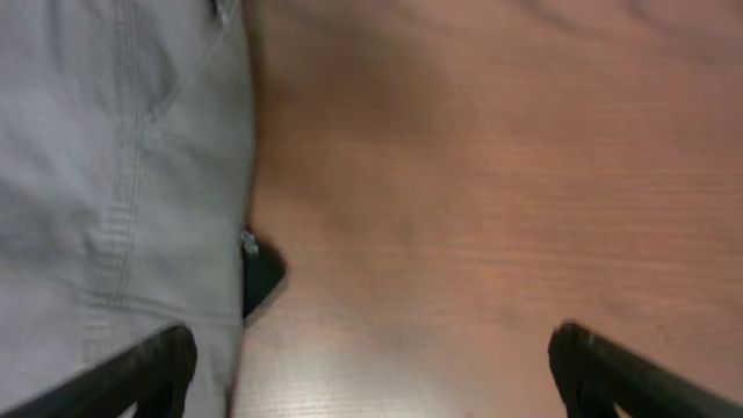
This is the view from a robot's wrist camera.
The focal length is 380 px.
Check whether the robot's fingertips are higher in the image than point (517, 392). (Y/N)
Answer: Y
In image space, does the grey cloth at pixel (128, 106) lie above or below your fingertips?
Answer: above
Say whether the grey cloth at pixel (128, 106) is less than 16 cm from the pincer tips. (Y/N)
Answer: N
